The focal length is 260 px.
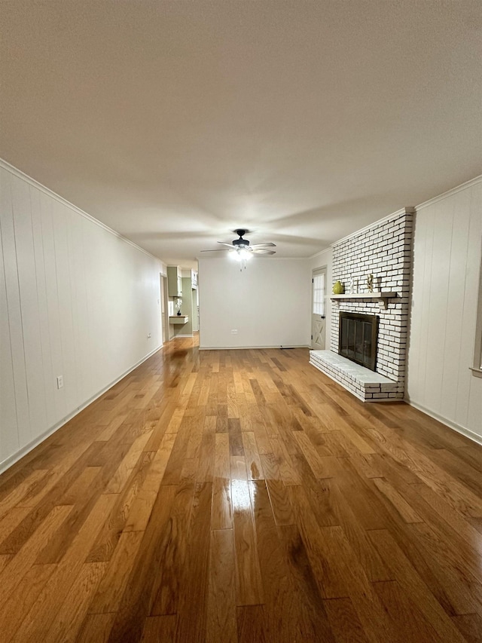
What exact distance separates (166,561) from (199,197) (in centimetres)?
290

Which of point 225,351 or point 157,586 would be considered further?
point 225,351

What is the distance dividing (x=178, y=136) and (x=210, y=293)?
203 inches

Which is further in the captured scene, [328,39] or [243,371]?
[243,371]

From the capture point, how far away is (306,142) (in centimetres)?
179

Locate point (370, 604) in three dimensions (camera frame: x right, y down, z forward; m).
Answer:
(0.56, 1.22, 1.12)

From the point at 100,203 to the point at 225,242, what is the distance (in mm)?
2372

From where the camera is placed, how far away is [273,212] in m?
3.25

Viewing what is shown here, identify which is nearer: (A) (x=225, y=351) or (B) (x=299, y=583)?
(B) (x=299, y=583)

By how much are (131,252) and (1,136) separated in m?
3.32

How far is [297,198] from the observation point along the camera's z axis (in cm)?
280

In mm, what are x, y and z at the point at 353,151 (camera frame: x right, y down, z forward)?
(825, -1247, 1888)

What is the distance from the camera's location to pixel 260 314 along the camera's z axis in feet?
22.9

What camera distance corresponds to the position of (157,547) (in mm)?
1378

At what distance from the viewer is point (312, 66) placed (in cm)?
120

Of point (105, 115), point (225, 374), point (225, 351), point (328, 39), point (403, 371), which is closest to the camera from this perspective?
point (328, 39)

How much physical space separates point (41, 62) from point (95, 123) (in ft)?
1.27

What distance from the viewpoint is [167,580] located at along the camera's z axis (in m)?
1.21

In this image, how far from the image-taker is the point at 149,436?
8.23 feet

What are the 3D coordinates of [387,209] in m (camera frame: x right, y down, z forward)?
(1.83, -1.39, 3.21)

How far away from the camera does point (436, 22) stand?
102 centimetres

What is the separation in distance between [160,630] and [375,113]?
2720 mm

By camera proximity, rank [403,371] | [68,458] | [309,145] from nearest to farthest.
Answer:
1. [309,145]
2. [68,458]
3. [403,371]
